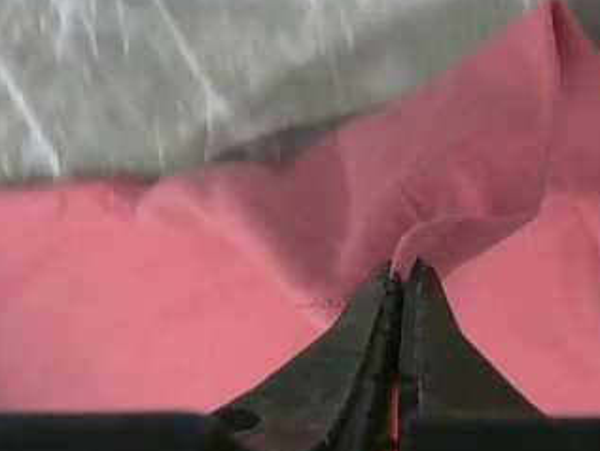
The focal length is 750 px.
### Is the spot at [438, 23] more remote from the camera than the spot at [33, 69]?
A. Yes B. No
B

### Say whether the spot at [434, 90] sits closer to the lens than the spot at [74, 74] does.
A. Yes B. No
A

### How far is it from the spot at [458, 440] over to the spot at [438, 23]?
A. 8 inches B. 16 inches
A

